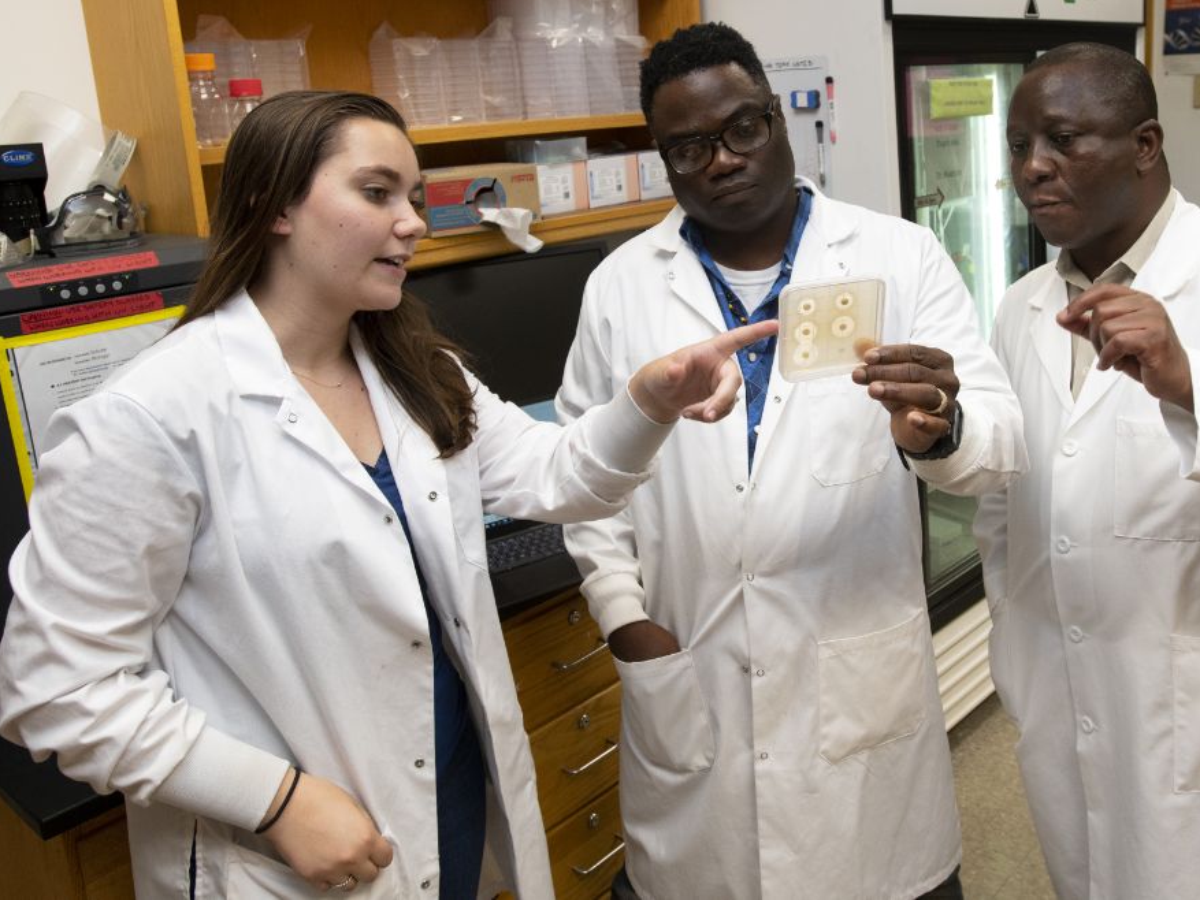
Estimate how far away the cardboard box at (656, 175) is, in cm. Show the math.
Endpoints: (651, 150), (656, 199)
Actual size ≈ 11.3 cm
Size in the image = √((656 - 651)² + (199 - 150)²) = 49 px
Focal length ≈ 1160 px
Distance from the camera = focal length · actual size / size in the image = 1160 · 11.3 / 49 = 267.5 cm
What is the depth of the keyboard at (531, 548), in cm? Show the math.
Endpoints: (487, 556), (562, 536)
Actual size ≈ 14.0 cm
Size in the image = √((562 - 487)² + (556 - 536)²) = 78 px
Distance from the camera = focal length · actual size / size in the image = 1160 · 14.0 / 78 = 208.2 cm
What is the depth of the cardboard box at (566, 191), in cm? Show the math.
Endpoints: (562, 163), (562, 214)
Actual size ≈ 10.8 cm
Size in the image = 214 - 163 = 51 px
Distance from the camera = focal length · actual size / size in the image = 1160 · 10.8 / 51 = 245.6 cm
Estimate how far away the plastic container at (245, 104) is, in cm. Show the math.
Endpoints: (232, 77), (232, 134)
Actual size ≈ 10.1 cm
Size in the image = 134 - 77 = 57 px
Distance from the camera = focal length · actual size / size in the image = 1160 · 10.1 / 57 = 205.5 cm
